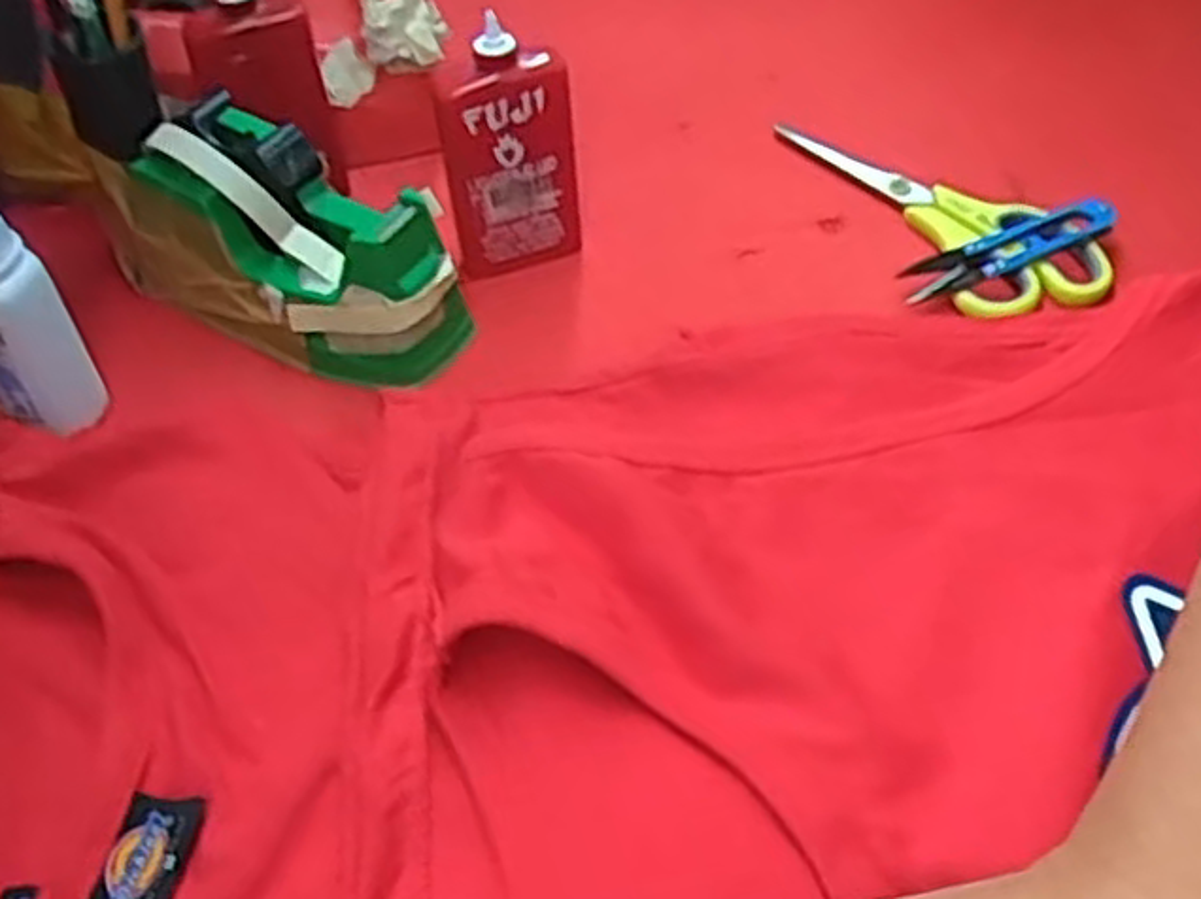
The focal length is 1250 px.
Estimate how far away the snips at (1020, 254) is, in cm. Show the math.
Edges: (906, 299), (1116, 210)
Actual size ≈ 10.1 cm
Size in pixels = sqrt((1116 - 906)^2 + (299 - 210)^2) = 228 px
Depth = focal length * actual size / size in pixels = 1250 * 10.1 / 228 = 55.4 cm
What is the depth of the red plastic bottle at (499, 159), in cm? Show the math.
Edges: (488, 8), (530, 265)
Actual size ≈ 11.3 cm
Size in pixels = sqrt((530 - 488)^2 + (265 - 8)^2) = 260 px
Depth = focal length * actual size / size in pixels = 1250 * 11.3 / 260 = 54.3 cm
